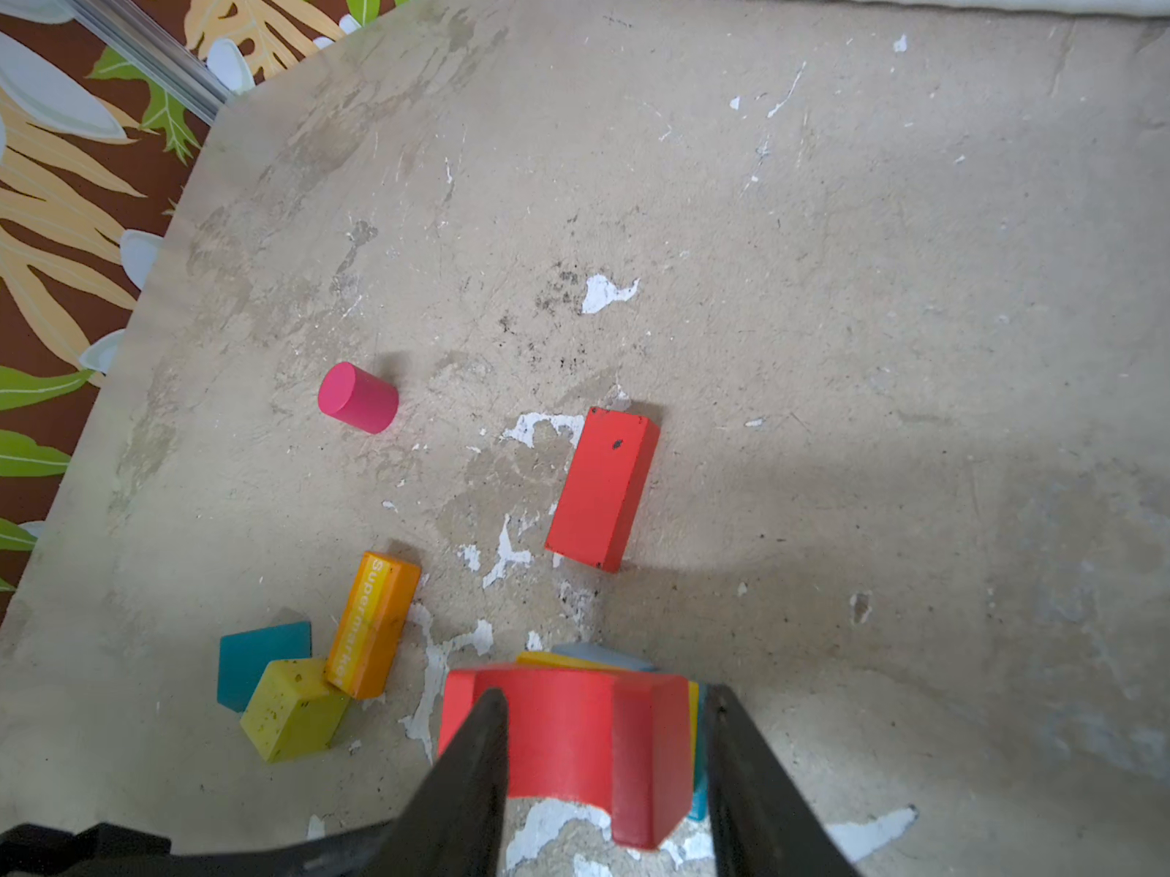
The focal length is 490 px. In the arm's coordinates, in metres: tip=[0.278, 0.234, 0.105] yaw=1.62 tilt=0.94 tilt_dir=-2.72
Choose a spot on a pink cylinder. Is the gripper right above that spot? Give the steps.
Pink cylinder: at (356, 397)
Where the gripper would land: (638, 706)
Gap right in the picture ≈ -0.176 m
Gap up in the picture ≈ 0.130 m
Picture right, in the arm's axes = (cos(yaw), sin(yaw)) = (cos(1.62), sin(1.62)) = (-0.049, 0.999)
Picture up, in the arm's axes = (-sin(yaw), cos(yaw)) = (-0.999, -0.049)
Move = gap right × picture right + gap up × picture up = -0.176 × (-0.049, 0.999) + 0.130 × (-0.999, -0.049) = (-0.121, -0.182) m
Goal = tip + move = (0.278, 0.234) + (-0.121, -0.182) = (0.157, 0.052) m
Length of the move = √((-0.121)² + (-0.182)²) = 0.219 m
Lined up (within 0.02 m)? 0.219 ≥ 0.02, so no
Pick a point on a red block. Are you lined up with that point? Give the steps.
Red block: at (590, 531)
Where the gripper would land: (638, 706)
Gap right in the picture ≈ -0.041 m
Gap up in the picture ≈ 0.052 m
Picture right, in the arm's axes = (cos(yaw), sin(yaw)) = (cos(1.62), sin(1.62)) = (-0.049, 0.999)
Picture up, in the arm's axes = (-sin(yaw), cos(yaw)) = (-0.999, -0.049)
Move = gap right × picture right + gap up × picture up = -0.041 × (-0.049, 0.999) + 0.052 × (-0.999, -0.049) = (-0.050, -0.044) m
Goal = tip + move = (0.278, 0.234) + (-0.050, -0.044) = (0.228, 0.190) m
Length of the move = √((-0.050)² + (-0.044)²) = 0.067 m
Lined up (within 0.02 m)? 0.067 ≥ 0.02, so no
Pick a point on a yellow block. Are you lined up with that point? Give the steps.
Yellow block: at (292, 714)
Where the gripper would land: (638, 706)
Gap right in the picture ≈ -0.182 m
Gap up in the picture ≈ -0.013 m
Picture right, in the arm's axes = (cos(yaw), sin(yaw)) = (cos(1.62), sin(1.62)) = (-0.049, 0.999)
Picture up, in the arm's axes = (-sin(yaw), cos(yaw)) = (-0.999, -0.049)
Move = gap right × picture right + gap up × picture up = -0.182 × (-0.049, 0.999) + (-0.013) × (-0.999, -0.049) = (0.022, -0.181) m
Goal = tip + move = (0.278, 0.234) + (0.022, -0.181) = (0.300, 0.053) m
Length of the move = √(0.022² + (-0.181)²) = 0.182 m
Lined up (within 0.02 m)? 0.182 ≥ 0.02, so no
